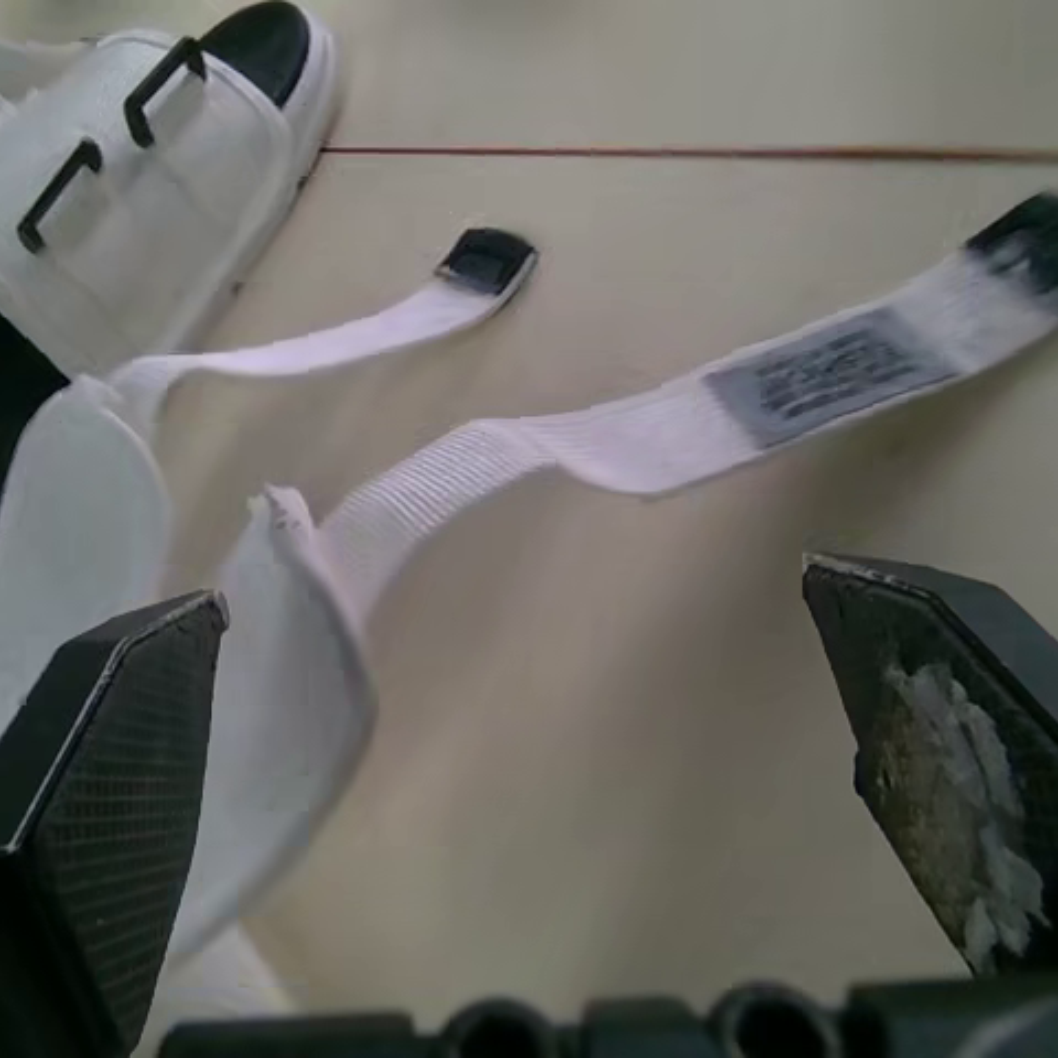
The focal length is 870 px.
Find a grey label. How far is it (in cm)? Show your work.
Location: (862, 362)
Opposite edges: (733, 412), (920, 340)
Span in the image = √((920 - 733)² + (412 - 340)²) = 200 px
Actual span ≈ 3.6 cm
Depth = focal length · actual span / span in the image = 870 · 3.6 / 200 = 15.7 cm
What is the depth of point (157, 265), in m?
0.251
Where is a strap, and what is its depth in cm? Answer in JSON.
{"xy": [481, 274], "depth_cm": 21.6}
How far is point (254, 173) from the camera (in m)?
0.262
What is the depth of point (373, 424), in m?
0.222
